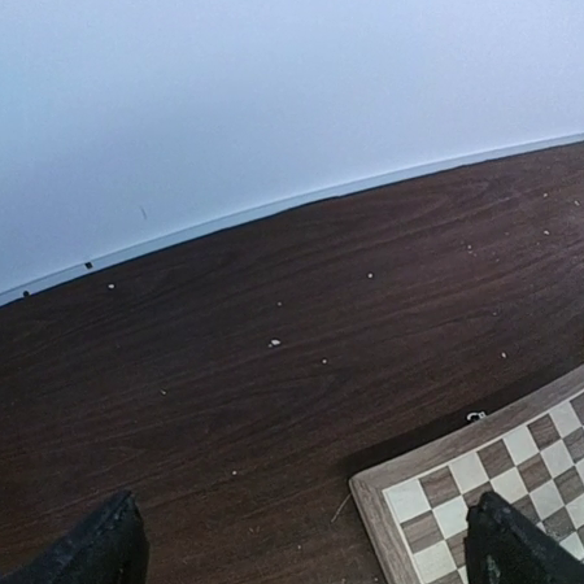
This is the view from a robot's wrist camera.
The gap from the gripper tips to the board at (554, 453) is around 369 millimeters.
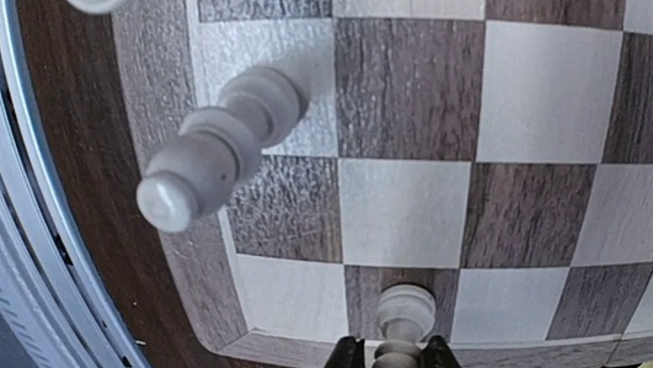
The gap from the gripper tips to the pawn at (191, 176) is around 69 millimeters.
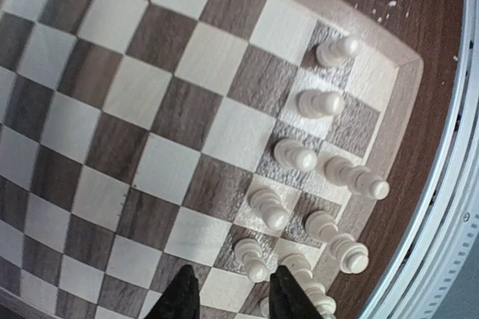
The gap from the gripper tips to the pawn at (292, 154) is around 58 millimeters.
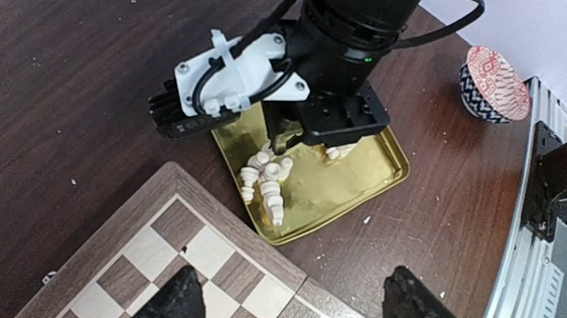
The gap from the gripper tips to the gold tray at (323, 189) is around 222 millimeters.
